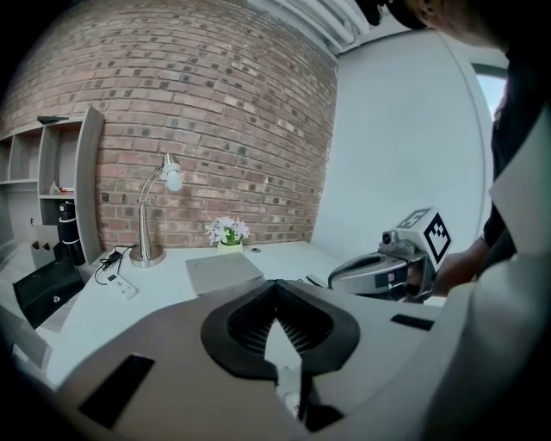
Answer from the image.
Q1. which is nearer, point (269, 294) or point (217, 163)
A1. point (269, 294)

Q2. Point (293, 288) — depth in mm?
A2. approx. 89 mm

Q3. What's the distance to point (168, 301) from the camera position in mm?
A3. approx. 275 mm

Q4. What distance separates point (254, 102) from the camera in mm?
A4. approx. 553 mm

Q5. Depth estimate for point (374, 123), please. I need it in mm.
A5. approx. 640 mm

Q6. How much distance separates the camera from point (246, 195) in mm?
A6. approx. 686 mm

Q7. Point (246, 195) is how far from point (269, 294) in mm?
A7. approx. 635 mm

